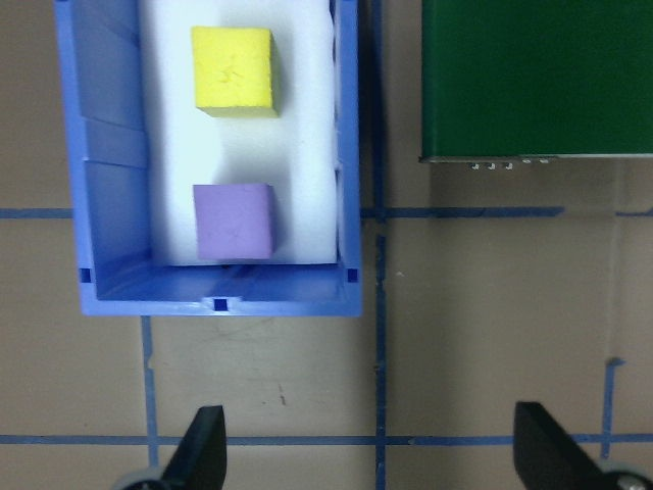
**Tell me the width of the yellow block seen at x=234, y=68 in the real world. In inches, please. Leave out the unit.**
2.4

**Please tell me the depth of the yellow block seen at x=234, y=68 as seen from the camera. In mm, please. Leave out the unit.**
364

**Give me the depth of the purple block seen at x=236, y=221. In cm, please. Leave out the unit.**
37.8

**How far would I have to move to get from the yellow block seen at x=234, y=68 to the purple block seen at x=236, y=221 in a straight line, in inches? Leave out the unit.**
4.6

